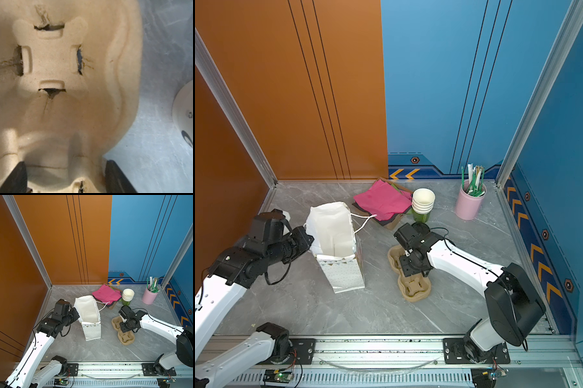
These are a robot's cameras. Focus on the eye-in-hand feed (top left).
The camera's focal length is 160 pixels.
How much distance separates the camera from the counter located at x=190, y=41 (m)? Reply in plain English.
The counter located at x=190, y=41 sits 0.16 metres from the camera.
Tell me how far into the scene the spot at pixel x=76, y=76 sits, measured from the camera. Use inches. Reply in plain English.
From where the picture was taken, the spot at pixel x=76, y=76 is about 5 inches away.
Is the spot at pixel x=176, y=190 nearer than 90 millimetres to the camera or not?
no
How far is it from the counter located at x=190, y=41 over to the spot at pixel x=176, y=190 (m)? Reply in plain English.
The distance from the counter located at x=190, y=41 to the spot at pixel x=176, y=190 is 0.14 metres.
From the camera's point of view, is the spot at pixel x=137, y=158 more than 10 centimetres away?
yes
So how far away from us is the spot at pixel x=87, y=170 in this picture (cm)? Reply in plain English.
The estimated depth of the spot at pixel x=87, y=170 from the camera is 9 centimetres.
